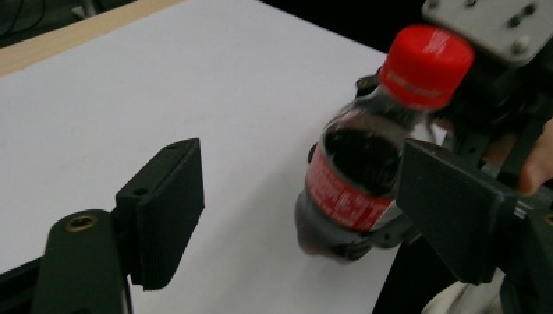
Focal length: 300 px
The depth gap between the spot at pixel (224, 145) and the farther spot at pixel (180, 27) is 15.1cm.
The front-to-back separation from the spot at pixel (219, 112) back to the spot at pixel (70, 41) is 7.6cm.
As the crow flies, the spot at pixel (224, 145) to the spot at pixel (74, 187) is 15.1cm.
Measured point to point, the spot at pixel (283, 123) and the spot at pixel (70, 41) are 35.3cm apart.
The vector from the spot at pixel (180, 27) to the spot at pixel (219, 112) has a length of 21.5cm.
